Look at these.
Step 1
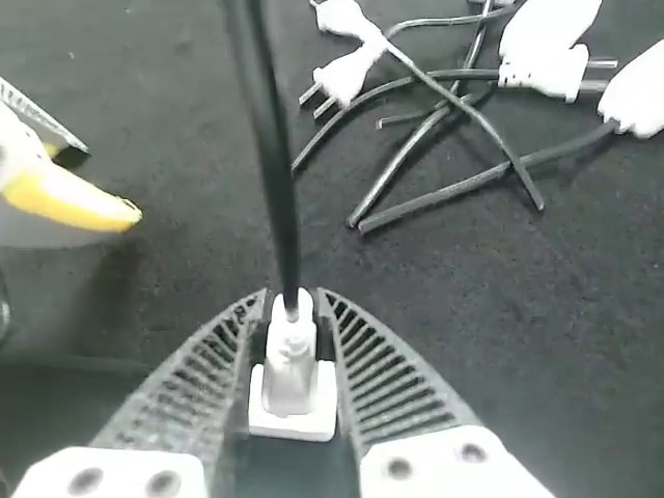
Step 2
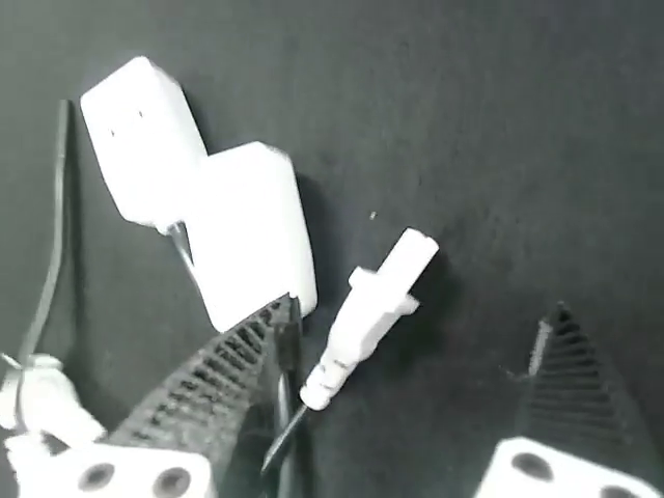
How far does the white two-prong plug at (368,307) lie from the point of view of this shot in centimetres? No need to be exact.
12
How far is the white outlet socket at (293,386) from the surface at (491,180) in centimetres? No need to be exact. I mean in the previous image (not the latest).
14
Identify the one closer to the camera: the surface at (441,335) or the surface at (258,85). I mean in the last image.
surface at (441,335)
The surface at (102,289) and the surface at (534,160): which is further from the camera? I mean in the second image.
surface at (102,289)
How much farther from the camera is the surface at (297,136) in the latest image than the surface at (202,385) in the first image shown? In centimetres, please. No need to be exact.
6
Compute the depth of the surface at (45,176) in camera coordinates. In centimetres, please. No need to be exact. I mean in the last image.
18
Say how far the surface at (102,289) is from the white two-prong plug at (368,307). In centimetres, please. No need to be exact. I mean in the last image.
10
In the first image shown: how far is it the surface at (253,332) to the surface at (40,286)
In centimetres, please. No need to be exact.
13
